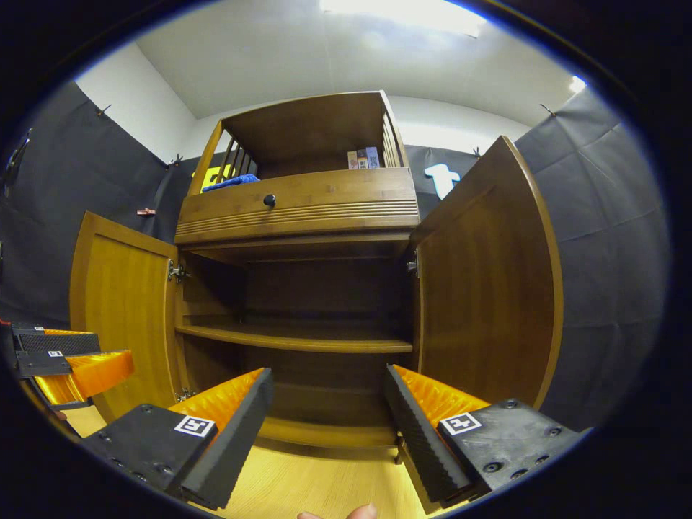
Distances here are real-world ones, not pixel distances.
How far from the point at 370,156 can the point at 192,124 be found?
2236 mm

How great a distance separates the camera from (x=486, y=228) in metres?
0.180

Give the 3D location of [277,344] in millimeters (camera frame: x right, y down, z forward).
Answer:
(-121, 173, 373)

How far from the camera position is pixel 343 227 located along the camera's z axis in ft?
1.336

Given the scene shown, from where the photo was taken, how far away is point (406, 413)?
0.285 feet

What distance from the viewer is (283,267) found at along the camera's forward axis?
0.730m

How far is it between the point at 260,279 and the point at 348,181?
0.475 m

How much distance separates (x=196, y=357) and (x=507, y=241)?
0.624 meters

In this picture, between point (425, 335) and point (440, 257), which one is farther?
point (425, 335)

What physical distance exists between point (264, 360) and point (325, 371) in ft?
0.685

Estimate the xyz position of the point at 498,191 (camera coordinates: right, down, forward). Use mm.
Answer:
(126, -63, 153)

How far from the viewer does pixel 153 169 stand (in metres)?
0.878

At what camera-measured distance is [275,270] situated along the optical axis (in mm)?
729

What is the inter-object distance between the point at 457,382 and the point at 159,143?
2.386 m

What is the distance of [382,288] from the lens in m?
0.699

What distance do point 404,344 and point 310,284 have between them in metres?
0.405

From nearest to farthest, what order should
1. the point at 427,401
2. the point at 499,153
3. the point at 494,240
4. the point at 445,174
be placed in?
the point at 427,401 < the point at 499,153 < the point at 494,240 < the point at 445,174

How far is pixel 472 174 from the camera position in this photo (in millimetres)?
188

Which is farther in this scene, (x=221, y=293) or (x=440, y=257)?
(x=221, y=293)

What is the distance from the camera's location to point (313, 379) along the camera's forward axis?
0.648m

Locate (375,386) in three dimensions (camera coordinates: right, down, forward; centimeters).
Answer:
(10.2, 45.9, 63.4)

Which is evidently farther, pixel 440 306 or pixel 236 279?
pixel 236 279

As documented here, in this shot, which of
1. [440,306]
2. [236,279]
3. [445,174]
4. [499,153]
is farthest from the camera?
[445,174]
